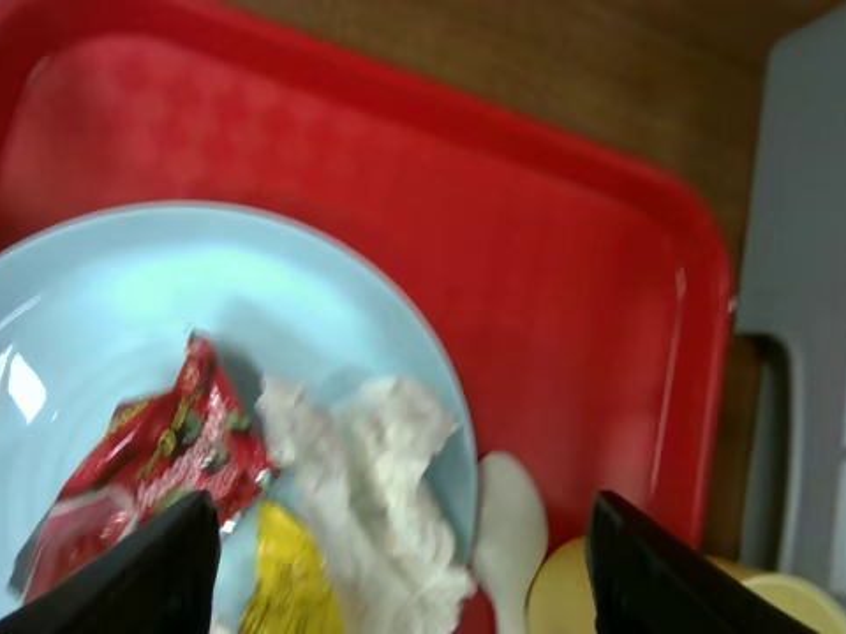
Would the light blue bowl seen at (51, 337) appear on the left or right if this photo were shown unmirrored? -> left
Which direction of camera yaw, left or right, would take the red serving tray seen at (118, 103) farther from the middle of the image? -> right
